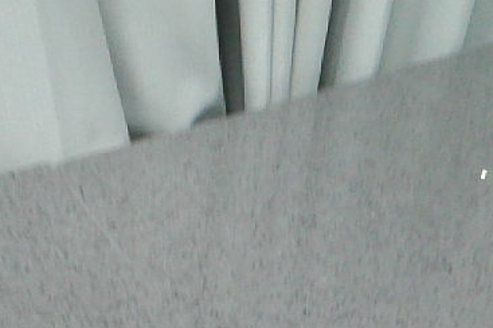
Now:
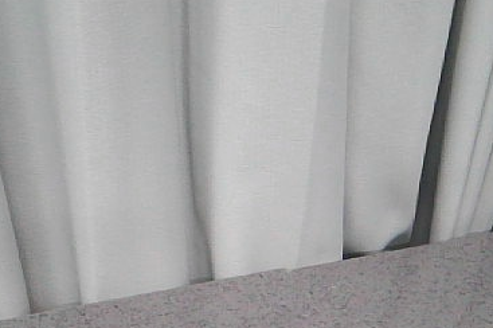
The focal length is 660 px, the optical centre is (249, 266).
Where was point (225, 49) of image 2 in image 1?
out of view
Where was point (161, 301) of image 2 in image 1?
out of view
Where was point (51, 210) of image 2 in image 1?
out of view
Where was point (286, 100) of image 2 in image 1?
out of view
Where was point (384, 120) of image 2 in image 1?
out of view
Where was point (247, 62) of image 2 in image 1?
out of view
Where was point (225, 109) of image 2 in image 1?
out of view
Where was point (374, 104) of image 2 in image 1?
out of view
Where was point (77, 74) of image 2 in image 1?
out of view
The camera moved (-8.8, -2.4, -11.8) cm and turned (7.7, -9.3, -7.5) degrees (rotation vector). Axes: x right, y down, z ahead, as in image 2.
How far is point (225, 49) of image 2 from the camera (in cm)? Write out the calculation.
In image 1: out of view, so can't triangulate
Depth ≈ 47.1 cm
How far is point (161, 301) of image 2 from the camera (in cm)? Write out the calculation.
In image 1: out of view, so can't triangulate
Depth ≈ 54.5 cm
